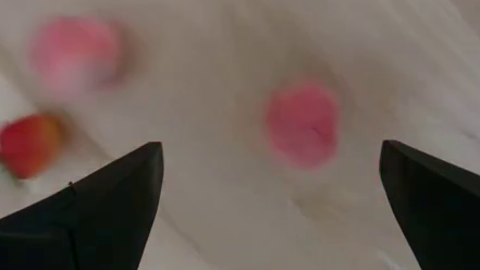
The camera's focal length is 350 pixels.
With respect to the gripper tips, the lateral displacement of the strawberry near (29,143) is 93 mm left.
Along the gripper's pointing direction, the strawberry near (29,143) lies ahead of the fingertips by 27 mm.
